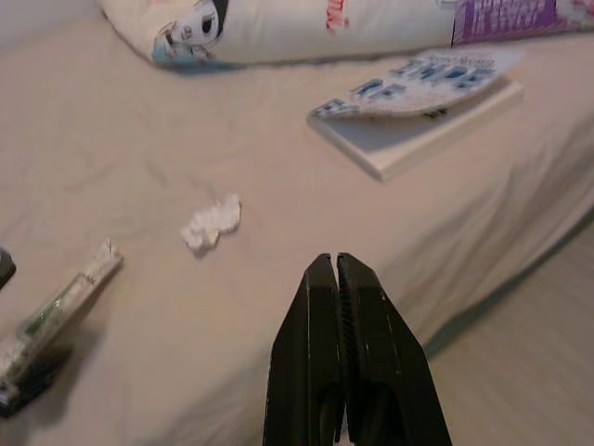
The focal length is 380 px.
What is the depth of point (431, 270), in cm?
34.2
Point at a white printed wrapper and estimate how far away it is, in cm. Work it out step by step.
Pixel: (433, 81)
Edges: (313, 114), (521, 55)
Size in the image = √((521 - 313)² + (114 - 55)²) = 216 px
True size ≈ 22.5 cm
Distance from the camera = focal length × true size / size in the image = 380 × 22.5 / 216 = 39.6 cm
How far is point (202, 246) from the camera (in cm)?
35.3
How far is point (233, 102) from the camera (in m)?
0.520
